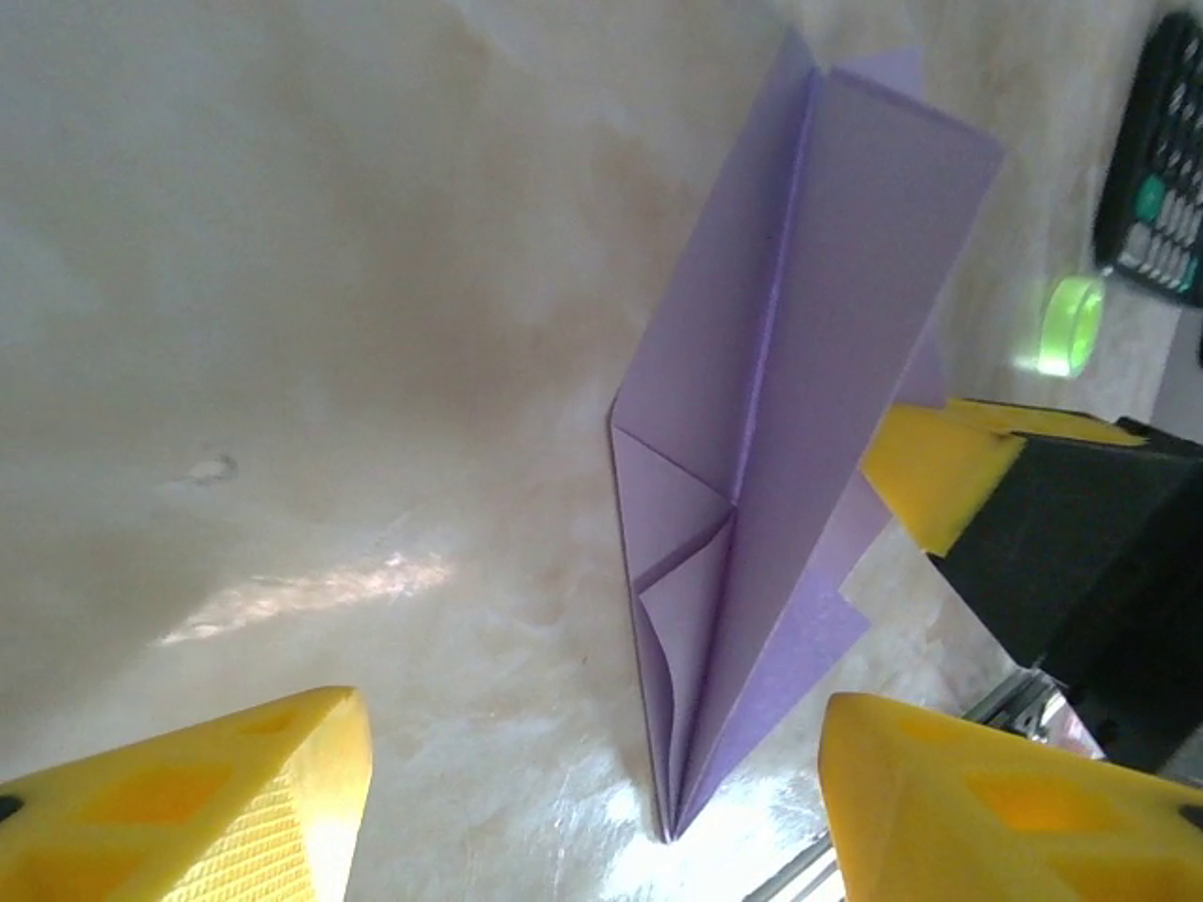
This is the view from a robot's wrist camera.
[INFO] the plane depth: 6.7 inches
[INFO] the plane long side: 7.3 inches
[INFO] the plane width estimate: 2.1 inches
